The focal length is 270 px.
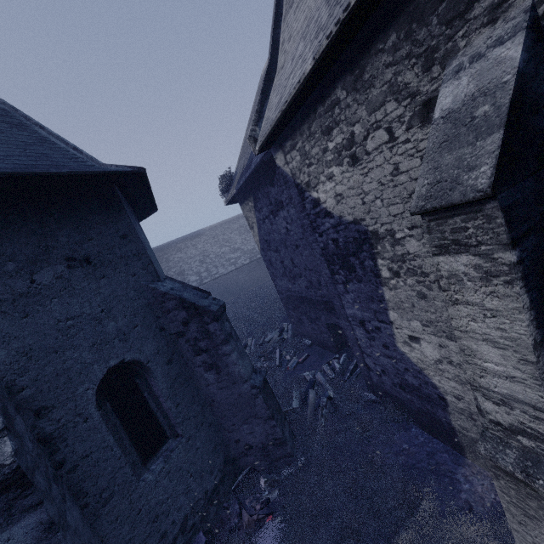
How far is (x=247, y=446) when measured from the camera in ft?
20.0

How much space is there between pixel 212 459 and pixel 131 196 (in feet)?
21.1

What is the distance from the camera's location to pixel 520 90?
195 centimetres

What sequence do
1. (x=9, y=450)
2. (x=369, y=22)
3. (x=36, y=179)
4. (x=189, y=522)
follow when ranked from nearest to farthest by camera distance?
1. (x=9, y=450)
2. (x=369, y=22)
3. (x=36, y=179)
4. (x=189, y=522)

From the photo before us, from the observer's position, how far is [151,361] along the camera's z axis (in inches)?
206

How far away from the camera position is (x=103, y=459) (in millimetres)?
4215

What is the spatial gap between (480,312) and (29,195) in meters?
6.24

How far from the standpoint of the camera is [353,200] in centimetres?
464

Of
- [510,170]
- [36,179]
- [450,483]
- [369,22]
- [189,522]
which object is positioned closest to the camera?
[510,170]

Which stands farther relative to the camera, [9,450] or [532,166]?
[9,450]

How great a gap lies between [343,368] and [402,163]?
705 cm

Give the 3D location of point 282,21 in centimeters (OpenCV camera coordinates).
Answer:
(24, -574, 624)

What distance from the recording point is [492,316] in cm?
226

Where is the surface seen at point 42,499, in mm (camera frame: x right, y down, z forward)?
(-2374, 2348, 2809)

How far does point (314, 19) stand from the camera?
13.2 ft

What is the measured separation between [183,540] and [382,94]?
7693 mm

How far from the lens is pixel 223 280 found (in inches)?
1223

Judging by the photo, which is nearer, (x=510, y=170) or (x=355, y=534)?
(x=510, y=170)

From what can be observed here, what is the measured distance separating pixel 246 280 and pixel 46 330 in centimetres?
2788

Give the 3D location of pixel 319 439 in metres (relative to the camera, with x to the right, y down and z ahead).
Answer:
(1.07, 3.80, 6.19)

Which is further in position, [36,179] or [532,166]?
[36,179]

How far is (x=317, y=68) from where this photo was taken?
12.0 feet

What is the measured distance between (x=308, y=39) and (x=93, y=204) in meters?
4.63
